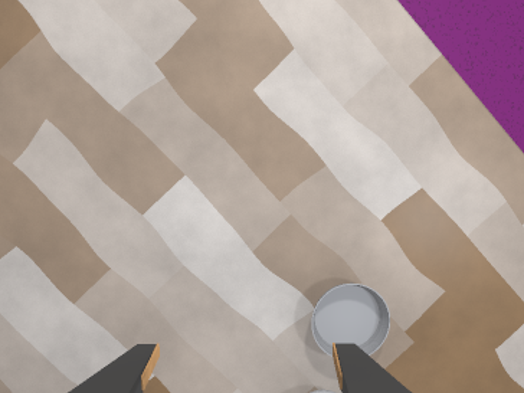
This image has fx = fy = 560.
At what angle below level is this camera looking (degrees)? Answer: Approx. 84 degrees
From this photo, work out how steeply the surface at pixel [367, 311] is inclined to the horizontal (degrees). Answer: Approx. 0 degrees
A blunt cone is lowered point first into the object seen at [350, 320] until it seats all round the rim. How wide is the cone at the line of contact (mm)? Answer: Approx. 70 millimeters
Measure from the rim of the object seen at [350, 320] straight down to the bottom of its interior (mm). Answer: Approx. 17 millimeters
